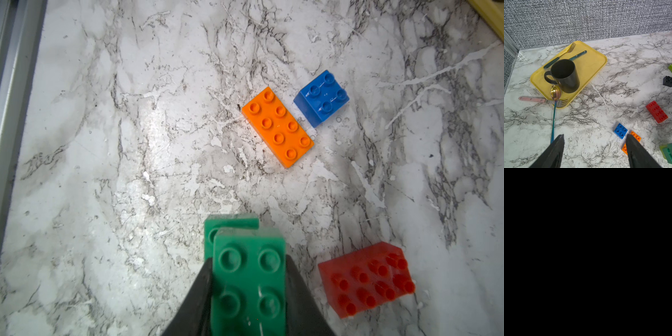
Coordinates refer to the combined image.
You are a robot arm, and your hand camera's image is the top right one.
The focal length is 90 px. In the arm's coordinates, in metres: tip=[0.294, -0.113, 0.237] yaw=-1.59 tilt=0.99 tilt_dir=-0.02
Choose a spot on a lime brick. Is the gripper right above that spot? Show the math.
Lime brick: at (664, 149)
Spot straight below the gripper: (594, 142)
Error right in the picture ≈ 0.188 m
Error up in the picture ≈ -0.018 m
Picture right, in the arm's axes = (cos(yaw), sin(yaw)) = (cos(-1.59), sin(-1.59)) = (-0.019, -1.000)
Picture up, in the arm's axes = (-sin(yaw), cos(yaw)) = (1.000, -0.019)
Move = error right · picture right + error up · picture up = 0.188 · (-0.019, -1.000) + (-0.018) · (1.000, -0.019) = (-0.022, -0.188) m
Target = tip + move = (0.294, -0.113) + (-0.022, -0.188) = (0.272, -0.301) m
Length of the move = √((-0.022)² + (-0.188)²) = 0.189 m
Lined up (within 0.02 m)? 0.189 ≥ 0.02, so no
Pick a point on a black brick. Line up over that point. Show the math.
Black brick: at (668, 81)
Spot straight below the gripper: (594, 142)
Error right in the picture ≈ 0.286 m
Error up in the picture ≈ 0.188 m
Picture right, in the arm's axes = (cos(yaw), sin(yaw)) = (cos(-1.59), sin(-1.59)) = (-0.019, -1.000)
Picture up, in the arm's axes = (-sin(yaw), cos(yaw)) = (1.000, -0.019)
Move = error right · picture right + error up · picture up = 0.286 · (-0.019, -1.000) + 0.188 · (1.000, -0.019) = (0.183, -0.290) m
Target = tip + move = (0.294, -0.113) + (0.183, -0.290) = (0.477, -0.403) m
Length of the move = √(0.183² + (-0.290)²) = 0.343 m
Lined up to begin with (within 0.02 m)? 0.343 ≥ 0.02, so no
